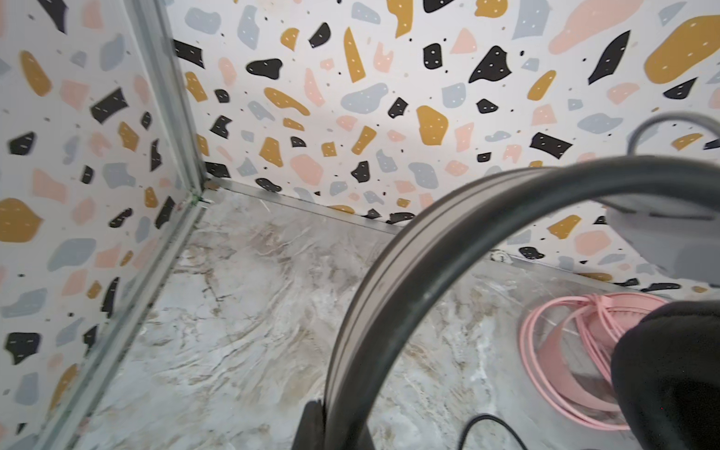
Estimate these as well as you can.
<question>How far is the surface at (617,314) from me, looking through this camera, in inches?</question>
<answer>18.5</answer>
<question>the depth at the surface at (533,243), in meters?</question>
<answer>0.589</answer>
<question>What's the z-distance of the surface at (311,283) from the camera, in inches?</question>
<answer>18.4</answer>
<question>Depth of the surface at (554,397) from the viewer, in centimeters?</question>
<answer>44.7</answer>
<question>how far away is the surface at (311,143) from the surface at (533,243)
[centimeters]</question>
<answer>42.9</answer>
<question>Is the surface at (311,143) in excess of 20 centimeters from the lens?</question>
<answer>yep</answer>
